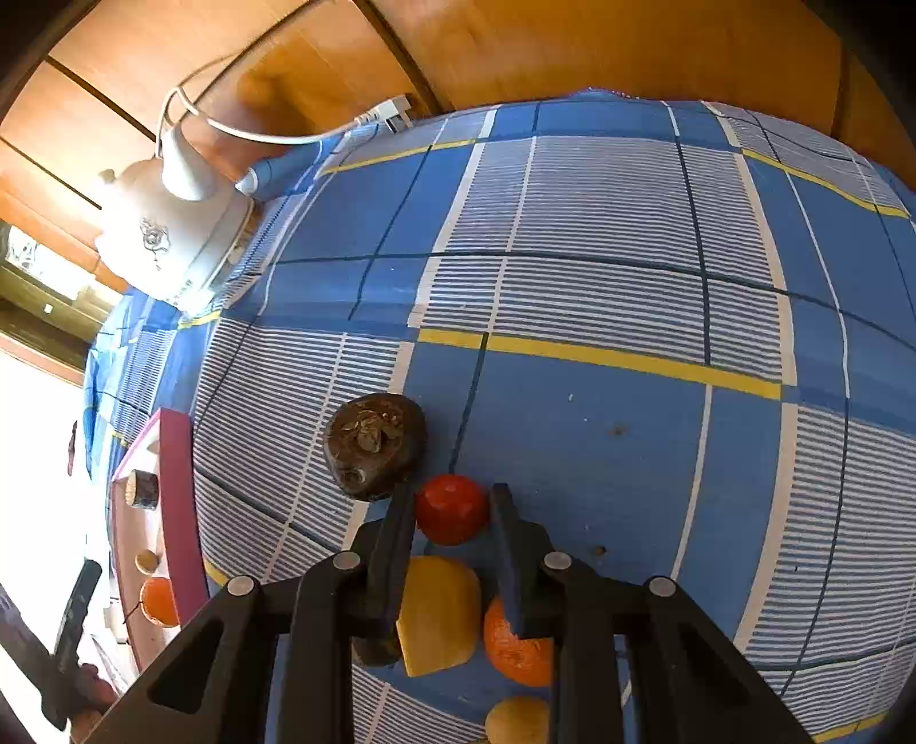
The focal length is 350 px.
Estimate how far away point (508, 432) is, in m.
0.14
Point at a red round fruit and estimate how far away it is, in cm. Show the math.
Position in the image: (451, 507)
Opposite edges: (451, 473), (454, 546)
Apparent size = sqrt((454 - 451)^2 + (546 - 473)^2) = 73 px
Physical size ≈ 2.5 cm
Depth = focal length * physical size / apparent size = 350 * 2.5 / 73 = 12.0 cm
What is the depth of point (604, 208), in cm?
14.5
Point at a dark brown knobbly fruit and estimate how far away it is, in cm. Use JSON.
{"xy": [375, 444], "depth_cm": 13.2}
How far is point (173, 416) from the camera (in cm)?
21.3
